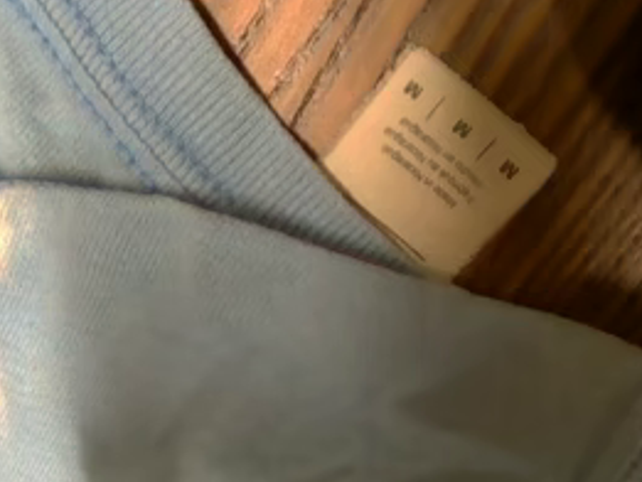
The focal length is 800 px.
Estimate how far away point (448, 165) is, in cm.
11.4
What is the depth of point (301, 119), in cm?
11.5
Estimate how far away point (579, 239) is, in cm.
11.4
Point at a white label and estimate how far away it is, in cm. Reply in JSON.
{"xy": [441, 165], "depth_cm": 11.4}
